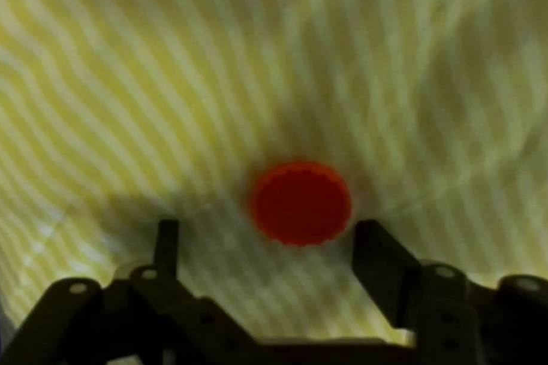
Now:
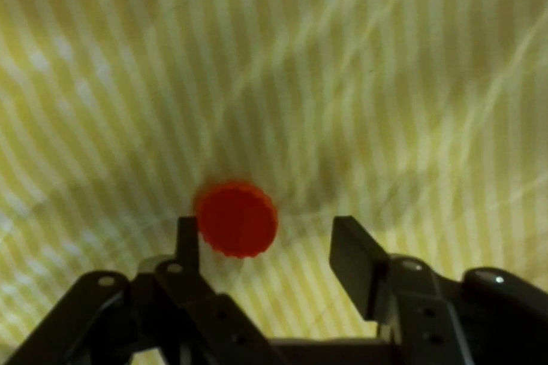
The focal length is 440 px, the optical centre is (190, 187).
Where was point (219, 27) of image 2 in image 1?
out of view
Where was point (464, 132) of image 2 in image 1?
out of view
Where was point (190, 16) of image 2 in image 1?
out of view
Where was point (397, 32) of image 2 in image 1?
out of view
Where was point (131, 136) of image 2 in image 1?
[174, 102]
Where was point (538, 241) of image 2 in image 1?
out of view
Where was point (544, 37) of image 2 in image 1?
out of view
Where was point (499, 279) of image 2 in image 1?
on the gripper
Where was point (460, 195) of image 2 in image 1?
out of view
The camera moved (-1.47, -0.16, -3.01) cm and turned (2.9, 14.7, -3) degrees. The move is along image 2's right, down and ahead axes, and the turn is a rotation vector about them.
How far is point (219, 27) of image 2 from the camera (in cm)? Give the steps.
In image 1: out of view, so can't triangulate
Depth by eye ≈ 13.7 cm
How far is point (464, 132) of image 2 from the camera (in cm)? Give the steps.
In image 1: out of view, so can't triangulate
Depth by eye ≈ 16.0 cm
